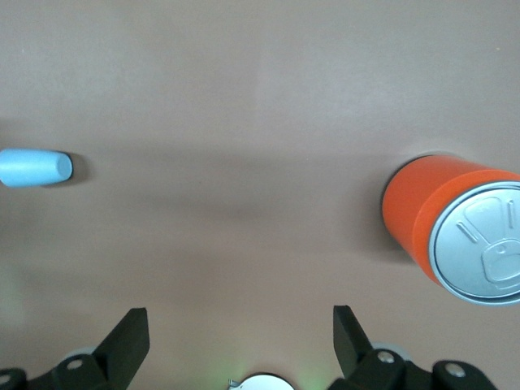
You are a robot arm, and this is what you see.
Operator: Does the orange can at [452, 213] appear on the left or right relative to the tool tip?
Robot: Right for the orange can at [452, 213].
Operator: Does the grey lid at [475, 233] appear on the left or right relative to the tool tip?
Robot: Right for the grey lid at [475, 233].
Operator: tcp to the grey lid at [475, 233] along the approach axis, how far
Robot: 221 mm or so.
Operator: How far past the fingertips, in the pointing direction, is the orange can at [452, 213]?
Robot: Around 224 mm to go.
